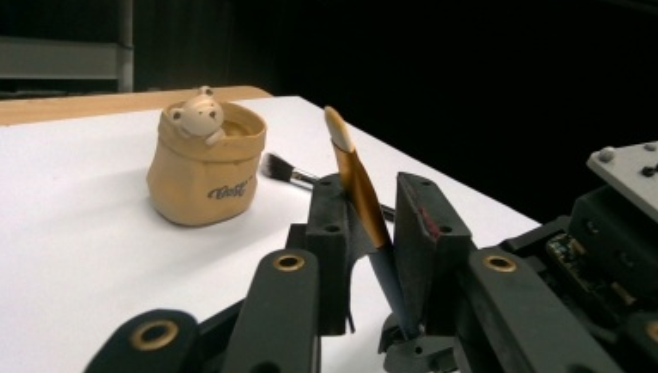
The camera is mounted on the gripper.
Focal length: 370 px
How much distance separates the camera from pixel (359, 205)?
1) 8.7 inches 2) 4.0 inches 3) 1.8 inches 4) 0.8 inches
2
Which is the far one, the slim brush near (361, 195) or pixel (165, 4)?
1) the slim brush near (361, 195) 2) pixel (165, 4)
2
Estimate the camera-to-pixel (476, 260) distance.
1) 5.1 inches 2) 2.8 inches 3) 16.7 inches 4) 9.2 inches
2
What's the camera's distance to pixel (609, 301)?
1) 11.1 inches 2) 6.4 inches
2
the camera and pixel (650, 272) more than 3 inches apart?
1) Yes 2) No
1
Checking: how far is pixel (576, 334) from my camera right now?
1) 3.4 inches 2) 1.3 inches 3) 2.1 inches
3
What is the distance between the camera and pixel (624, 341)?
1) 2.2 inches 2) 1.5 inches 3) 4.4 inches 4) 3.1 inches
1
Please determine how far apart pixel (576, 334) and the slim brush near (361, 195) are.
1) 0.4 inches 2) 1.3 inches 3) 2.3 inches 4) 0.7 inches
3
